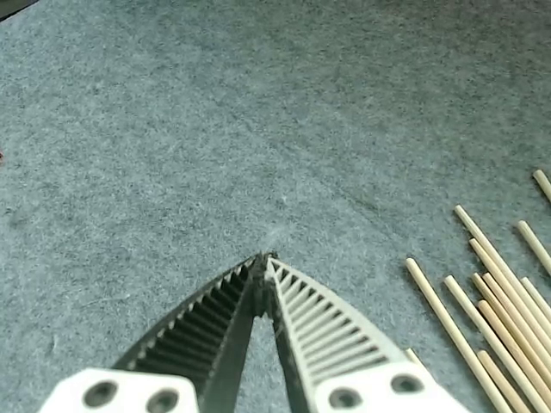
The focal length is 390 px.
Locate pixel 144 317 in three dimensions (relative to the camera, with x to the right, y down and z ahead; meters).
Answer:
(-0.073, 0.062, 0.218)

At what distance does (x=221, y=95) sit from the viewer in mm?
298

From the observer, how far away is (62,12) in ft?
1.123

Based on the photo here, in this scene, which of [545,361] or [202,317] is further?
[545,361]

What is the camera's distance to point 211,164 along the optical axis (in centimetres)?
26.8

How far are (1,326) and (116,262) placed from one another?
0.068 meters

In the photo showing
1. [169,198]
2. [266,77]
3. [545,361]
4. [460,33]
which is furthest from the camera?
[460,33]

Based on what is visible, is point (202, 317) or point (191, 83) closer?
point (202, 317)

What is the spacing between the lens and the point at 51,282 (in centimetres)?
22.7

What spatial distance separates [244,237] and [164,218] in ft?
0.173

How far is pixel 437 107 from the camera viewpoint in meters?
0.295

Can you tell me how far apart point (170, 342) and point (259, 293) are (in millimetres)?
38

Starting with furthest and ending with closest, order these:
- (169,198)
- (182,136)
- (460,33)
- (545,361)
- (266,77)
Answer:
(460,33), (266,77), (182,136), (169,198), (545,361)

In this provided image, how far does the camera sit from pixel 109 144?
0.274m

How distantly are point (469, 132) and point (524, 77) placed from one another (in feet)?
0.269

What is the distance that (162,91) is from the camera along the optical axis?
0.982 ft

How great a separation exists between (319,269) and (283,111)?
0.413 ft

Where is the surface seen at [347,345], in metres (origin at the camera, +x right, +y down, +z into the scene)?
(0.017, 0.032, 0.090)

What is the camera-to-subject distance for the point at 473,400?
0.200 metres

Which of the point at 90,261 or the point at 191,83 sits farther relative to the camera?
the point at 191,83

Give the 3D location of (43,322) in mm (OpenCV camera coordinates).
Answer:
(-128, 64, 216)

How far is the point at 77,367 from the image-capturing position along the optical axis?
0.673 ft

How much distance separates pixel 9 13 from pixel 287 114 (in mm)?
269
